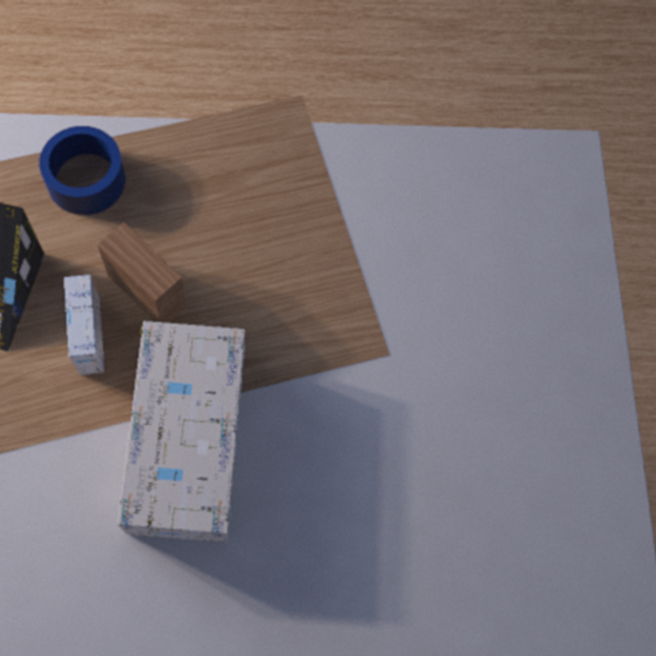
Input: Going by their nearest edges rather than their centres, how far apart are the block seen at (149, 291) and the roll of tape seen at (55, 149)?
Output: about 7.1cm
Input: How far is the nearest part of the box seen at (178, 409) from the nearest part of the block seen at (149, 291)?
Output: about 2.2cm
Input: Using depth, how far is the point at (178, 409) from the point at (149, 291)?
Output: about 13.5cm
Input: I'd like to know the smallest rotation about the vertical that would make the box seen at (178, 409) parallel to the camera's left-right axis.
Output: about 87°
